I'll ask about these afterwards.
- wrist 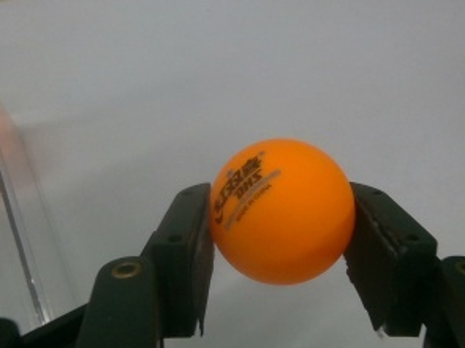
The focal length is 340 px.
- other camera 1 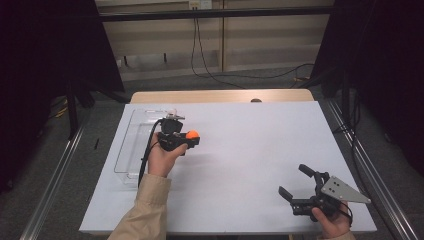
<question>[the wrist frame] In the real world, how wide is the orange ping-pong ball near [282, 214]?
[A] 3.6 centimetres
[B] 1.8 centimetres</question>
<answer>[A] 3.6 centimetres</answer>
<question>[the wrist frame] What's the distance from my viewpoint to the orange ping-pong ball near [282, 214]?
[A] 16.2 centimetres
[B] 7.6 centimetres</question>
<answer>[B] 7.6 centimetres</answer>
